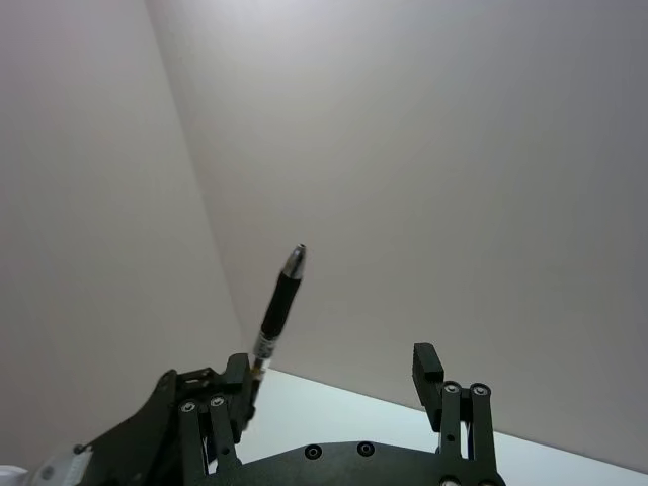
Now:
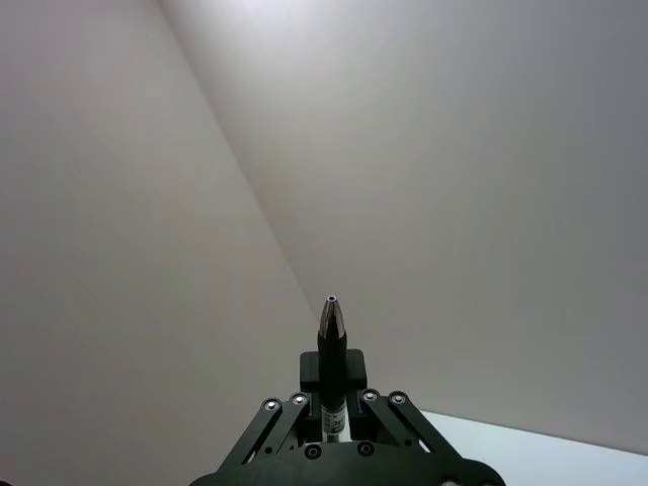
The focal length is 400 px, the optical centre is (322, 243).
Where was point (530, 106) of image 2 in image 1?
[462, 120]
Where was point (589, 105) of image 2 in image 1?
[507, 132]
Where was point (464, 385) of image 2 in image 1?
[354, 356]
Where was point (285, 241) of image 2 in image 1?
[213, 195]
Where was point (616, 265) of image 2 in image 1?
[497, 268]
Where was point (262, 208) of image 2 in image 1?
[196, 157]
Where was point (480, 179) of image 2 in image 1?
[408, 174]
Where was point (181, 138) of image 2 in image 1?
[127, 63]
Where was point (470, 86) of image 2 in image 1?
[418, 90]
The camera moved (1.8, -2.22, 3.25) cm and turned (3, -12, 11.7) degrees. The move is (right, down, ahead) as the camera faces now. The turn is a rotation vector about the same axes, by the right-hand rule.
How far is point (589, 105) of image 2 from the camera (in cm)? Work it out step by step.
In image 1: (507, 132)
Lens distortion: small
Corrected for the turn = (507, 132) rotated by (-3, 12, -11.7) degrees = (588, 94)
Disparity in y = 94 - 105 = -11 px
Pixels from centre = 94 - 243 = -149 px
Depth = (focal length · move down - pixels from centre · move ahead) / disparity = (400 · (-2.22) - (-149) · 3.25) / (-11) = (-888 - (-484.25)) / (-11) = -403.75 / (-11) = 36.7 cm
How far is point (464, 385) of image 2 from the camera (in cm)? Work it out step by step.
In image 1: (354, 356)
Lens distortion: small
Corrected for the turn = (354, 356) rotated by (-3, 12, -11.7) degrees = (468, 366)
Disparity in y = 366 - 385 = -19 px
Pixels from centre = 366 - 243 = 123 px
Depth = (focal length · move down - pixels from centre · move ahead) / disparity = (400 · (-2.22) - 123 · 3.25) / (-19) = (-888 - 399.75) / (-19) = -1287.75 / (-19) = 67.8 cm
